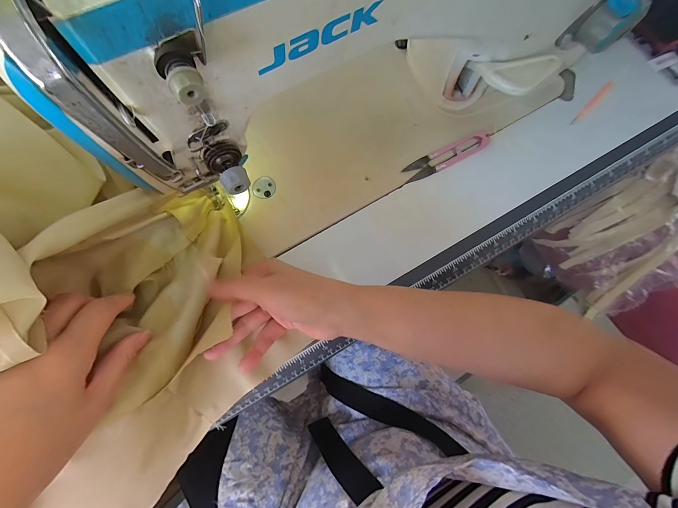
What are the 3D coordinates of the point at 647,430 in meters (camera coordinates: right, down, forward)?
(0.199, 0.114, 0.203)

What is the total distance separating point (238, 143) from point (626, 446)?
0.334 meters

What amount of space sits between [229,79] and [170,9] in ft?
0.127

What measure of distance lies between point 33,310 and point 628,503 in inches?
13.54

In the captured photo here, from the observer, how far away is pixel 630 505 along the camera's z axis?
18.0cm

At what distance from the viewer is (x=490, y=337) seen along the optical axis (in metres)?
0.247

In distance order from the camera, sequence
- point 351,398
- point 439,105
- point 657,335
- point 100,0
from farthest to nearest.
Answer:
point 657,335, point 351,398, point 439,105, point 100,0

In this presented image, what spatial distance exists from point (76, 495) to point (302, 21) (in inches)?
14.31

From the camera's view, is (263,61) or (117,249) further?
(117,249)

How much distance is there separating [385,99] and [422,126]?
0.186 feet

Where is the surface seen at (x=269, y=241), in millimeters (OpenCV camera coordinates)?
(-72, -13, 323)

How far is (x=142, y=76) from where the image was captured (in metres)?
0.144

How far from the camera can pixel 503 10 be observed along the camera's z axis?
213 mm

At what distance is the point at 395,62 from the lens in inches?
14.72

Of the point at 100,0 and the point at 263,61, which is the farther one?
the point at 263,61

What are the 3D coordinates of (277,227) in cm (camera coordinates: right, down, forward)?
(-6.4, -2.8, 32.9)

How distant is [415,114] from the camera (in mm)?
355

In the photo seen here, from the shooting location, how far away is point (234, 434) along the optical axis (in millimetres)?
411

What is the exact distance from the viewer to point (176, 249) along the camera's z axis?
297mm

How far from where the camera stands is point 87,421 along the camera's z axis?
0.590ft

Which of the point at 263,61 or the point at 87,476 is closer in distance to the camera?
the point at 263,61

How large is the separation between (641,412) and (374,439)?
0.258 m

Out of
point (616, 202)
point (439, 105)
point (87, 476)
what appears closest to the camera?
point (87, 476)
